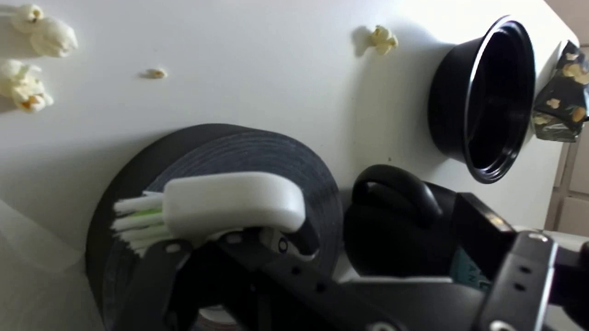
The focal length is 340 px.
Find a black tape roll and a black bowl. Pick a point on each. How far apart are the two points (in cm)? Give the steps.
Black tape roll: pixel (207, 148), depth ≈ 17.1 cm
Black bowl: pixel (481, 92), depth ≈ 42.4 cm
Difference across the image ≈ 28.9 cm
Depth difference = 42.4 − 17.1 = 25.3 cm
Total distance = √(difference across the image² + depth difference²) = √(28.9² + 25.3²) = 38.4 cm
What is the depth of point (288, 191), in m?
0.130
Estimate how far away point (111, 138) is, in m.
0.181
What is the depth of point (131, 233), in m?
0.132
